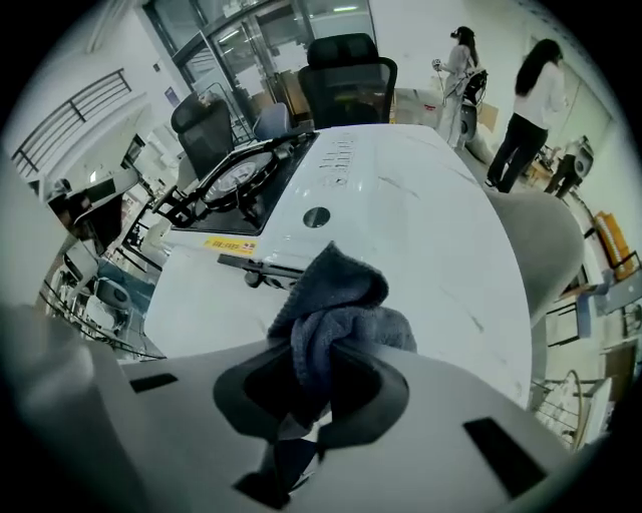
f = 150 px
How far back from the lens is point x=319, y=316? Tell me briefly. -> Roughly 95 mm from the viewpoint.
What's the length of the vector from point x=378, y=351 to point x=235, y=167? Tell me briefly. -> About 308 mm.
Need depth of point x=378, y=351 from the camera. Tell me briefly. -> Approximately 76 mm.
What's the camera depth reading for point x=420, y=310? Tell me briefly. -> About 144 mm from the camera.
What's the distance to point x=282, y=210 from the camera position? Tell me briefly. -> Looks like 133 mm.
